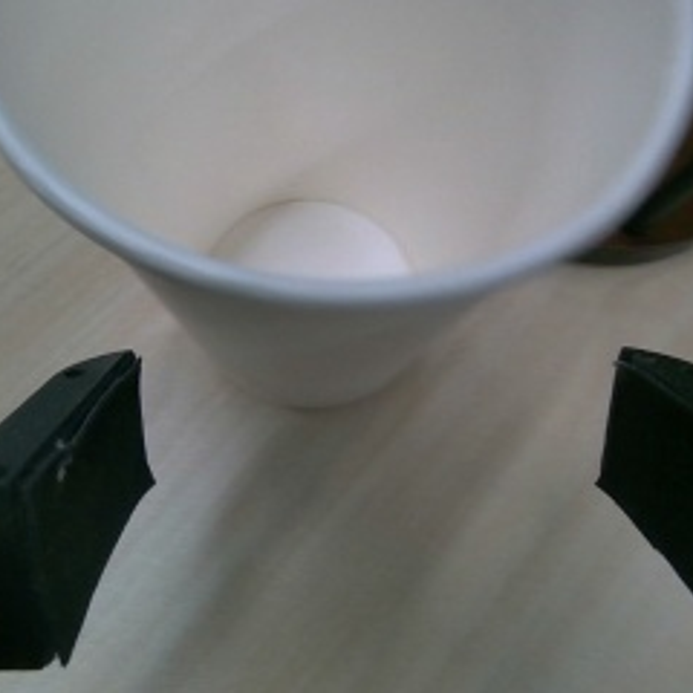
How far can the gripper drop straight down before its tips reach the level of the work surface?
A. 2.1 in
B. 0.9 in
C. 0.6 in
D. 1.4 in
A

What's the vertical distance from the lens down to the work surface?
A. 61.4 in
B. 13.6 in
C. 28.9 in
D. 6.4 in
D

